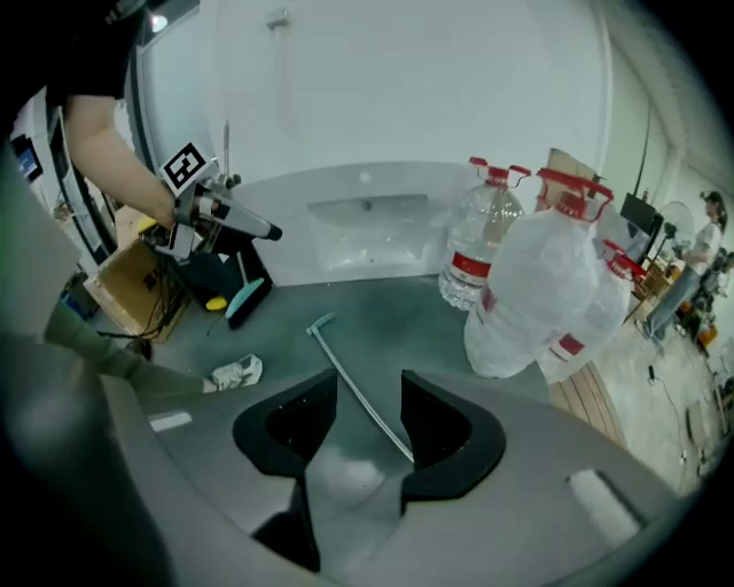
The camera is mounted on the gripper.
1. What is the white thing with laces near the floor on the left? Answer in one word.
Shoe
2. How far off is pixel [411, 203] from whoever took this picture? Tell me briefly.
58.3 centimetres from the camera.
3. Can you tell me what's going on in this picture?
A wide-angle view past black gripper jaws shows a white basin, large clear containers with red tops, a thin pale stick-like tool lying on a dark surface, and people in a room.
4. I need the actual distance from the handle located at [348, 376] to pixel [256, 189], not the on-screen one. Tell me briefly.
Roughly 70.9 centimetres.
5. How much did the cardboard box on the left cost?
Can't tell from the photo.
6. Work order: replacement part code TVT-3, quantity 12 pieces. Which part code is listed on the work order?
The part code listed is TVT-3.
